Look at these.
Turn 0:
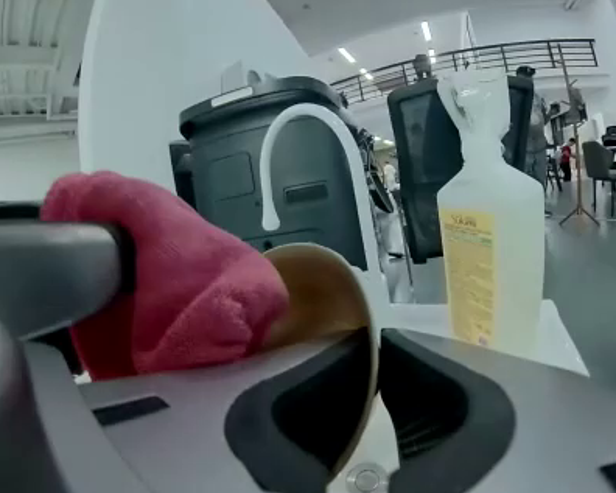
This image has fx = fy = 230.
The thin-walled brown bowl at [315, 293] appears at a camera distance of 5.4 inches.
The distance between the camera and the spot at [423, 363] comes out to 2.8 inches.
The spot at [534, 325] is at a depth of 6.7 inches.
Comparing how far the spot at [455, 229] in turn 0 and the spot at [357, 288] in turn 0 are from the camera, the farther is the spot at [455, 229] in turn 0.
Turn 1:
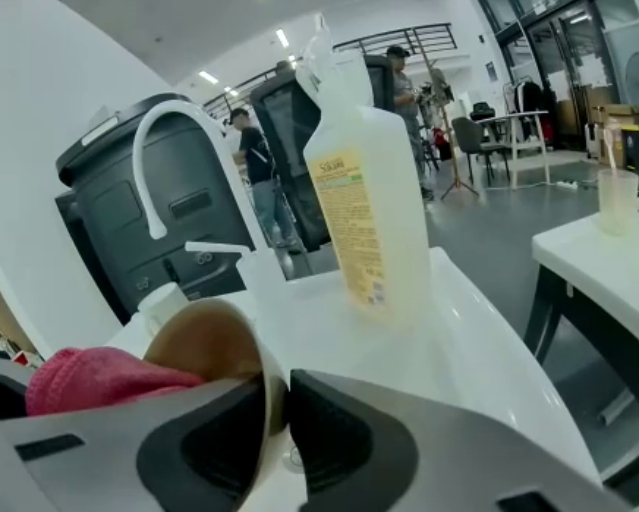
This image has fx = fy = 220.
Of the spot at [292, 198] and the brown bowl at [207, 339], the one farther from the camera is the spot at [292, 198].
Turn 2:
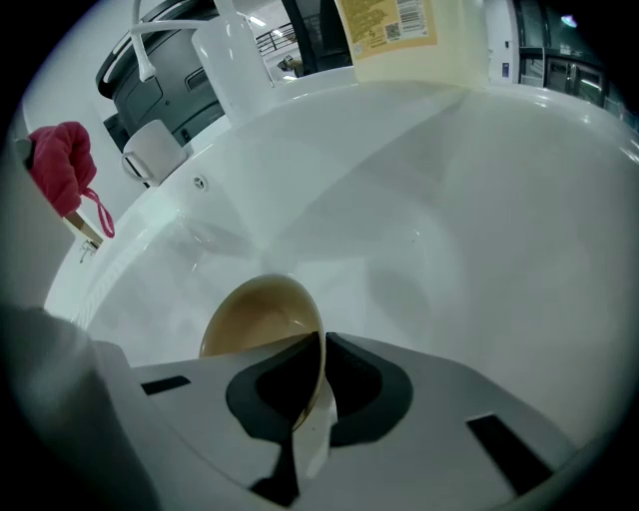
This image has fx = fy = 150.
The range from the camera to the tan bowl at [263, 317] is 5.3 inches.
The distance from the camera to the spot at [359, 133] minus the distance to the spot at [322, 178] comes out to -1.2 inches.
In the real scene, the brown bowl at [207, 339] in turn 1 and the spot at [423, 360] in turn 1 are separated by 7.9 inches, point to point.
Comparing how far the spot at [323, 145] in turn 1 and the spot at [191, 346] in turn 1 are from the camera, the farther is the spot at [323, 145] in turn 1.
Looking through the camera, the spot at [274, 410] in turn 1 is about 3.4 inches away.
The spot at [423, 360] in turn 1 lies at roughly 8.1 inches from the camera.
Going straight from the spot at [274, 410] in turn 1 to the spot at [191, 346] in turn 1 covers 2.8 inches.
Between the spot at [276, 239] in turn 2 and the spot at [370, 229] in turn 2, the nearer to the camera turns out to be the spot at [370, 229] in turn 2.
